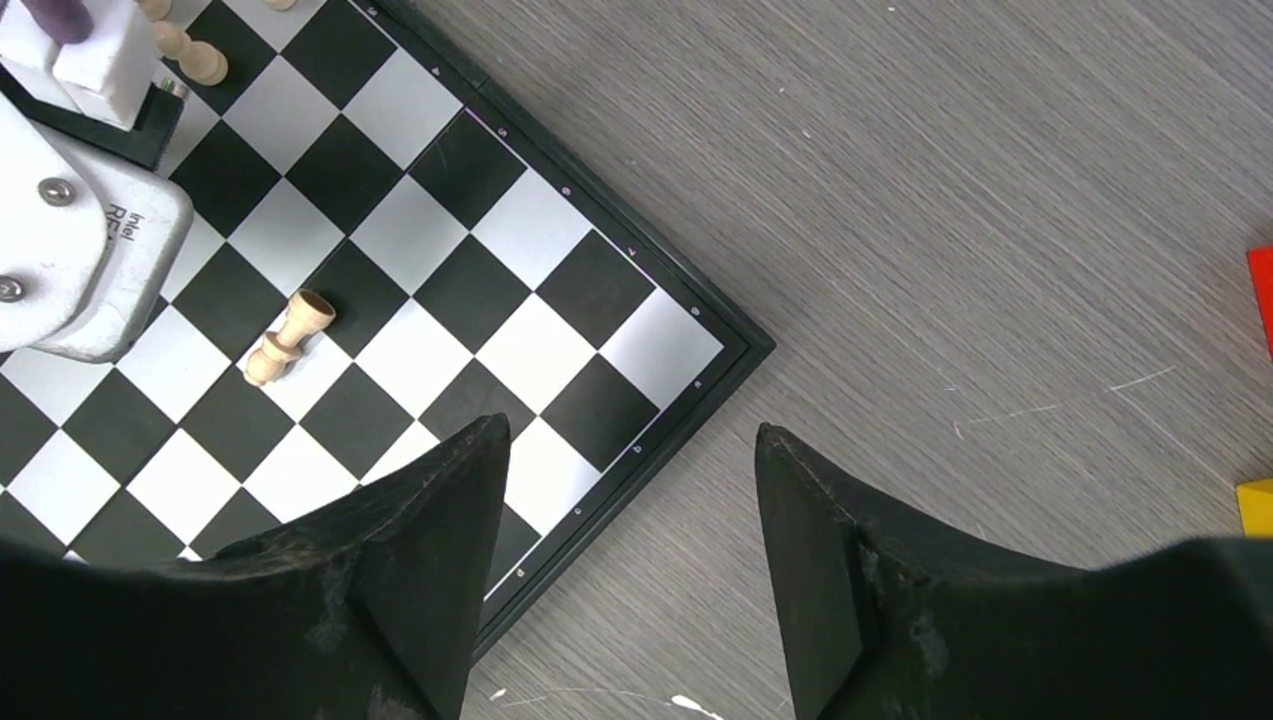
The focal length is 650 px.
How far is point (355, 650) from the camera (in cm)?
7.2
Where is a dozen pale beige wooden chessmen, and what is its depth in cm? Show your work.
Pixel: (311, 314)
Edge pixels: (245, 379), (322, 298)
Size in pixels = sqrt((322 - 245)^2 + (379 - 298)^2) = 112 px
Actual size: about 4.5 cm
Depth = focal length * actual size / size in pixels = 650 * 4.5 / 112 = 26.1 cm
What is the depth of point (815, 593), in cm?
9.6
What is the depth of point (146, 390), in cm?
26.8
